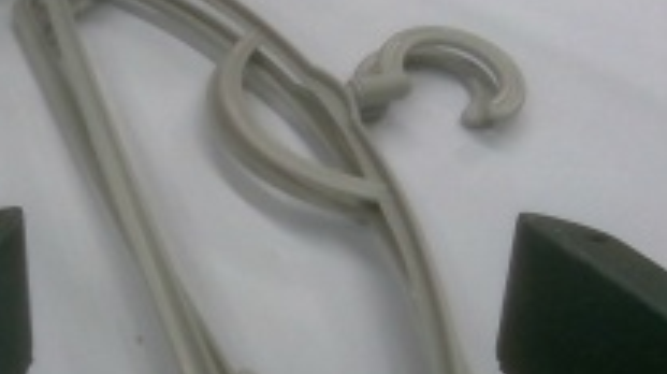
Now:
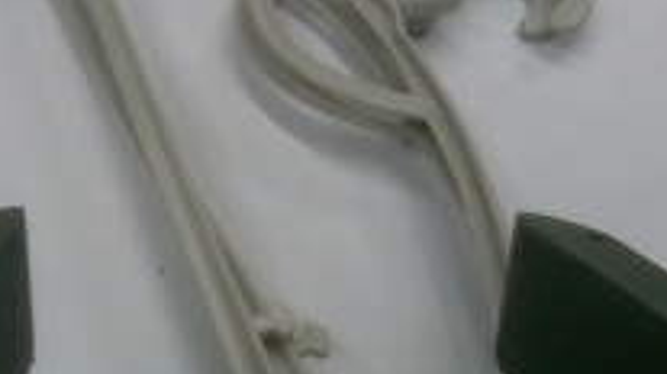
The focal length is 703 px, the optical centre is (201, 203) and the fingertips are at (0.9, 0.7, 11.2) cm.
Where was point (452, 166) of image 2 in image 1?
[400, 244]
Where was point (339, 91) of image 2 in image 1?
[301, 174]
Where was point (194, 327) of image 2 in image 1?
out of view
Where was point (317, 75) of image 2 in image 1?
[280, 158]
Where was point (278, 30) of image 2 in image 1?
[246, 114]
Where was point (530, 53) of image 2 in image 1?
[471, 140]
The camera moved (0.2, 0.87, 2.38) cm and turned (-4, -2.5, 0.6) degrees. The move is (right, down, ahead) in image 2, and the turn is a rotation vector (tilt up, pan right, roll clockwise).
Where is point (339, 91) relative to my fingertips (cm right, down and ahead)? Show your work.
Match in image 1: (301, 174)
Lens distortion: small
Corrected for the turn = (301, 174) rotated by (4, 2.5, -0.6) degrees = (333, 123)
Parallax in y = 123 - 91 = 32 px
Pixels from centre = 123 - 203 = -80 px
Depth = (focal length · move down - pixels from centre · move ahead) / parallax = (703 · 0.87 - (-80) · 2.38) / 32 = (611.61 - (-190.4)) / 32 = 802.01 / 32 = 25.1 cm
Right of the camera = (x - centre x) · depth / focal length = (339 - 201) · 25.1 / 703 = 4.9 cm
Down from the camera = (y - centre y) · depth / focal length = (91 - 203) · 25.1 / 703 = -4.0 cm
From the fingertips = (right, down, depth) - fingertips = (4.9, -4.0, 25.1) - (0.9, 0.7, 11.2) = (4.0, -4.7, 13.9) cm
Between the fingers? no
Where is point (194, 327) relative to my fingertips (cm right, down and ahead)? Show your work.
Match in image 1: out of view, so can't triangulate
Depth ≈ 20.7 cm
Right of the camera = (x - centre x) · depth / focal length = (194 - 201) · 20.7 / 703 = -0.2 cm
Down from the camera = (y - centre y) · depth / focal length = (327 - 203) · 20.7 / 703 = 3.7 cm
From the fingertips = (right, down, depth) - fingertips = (-0.2, 3.7, 20.7) - (0.9, 0.7, 11.2) = (-1.1, 3.0, 9.5) cm
Between the fingers? no
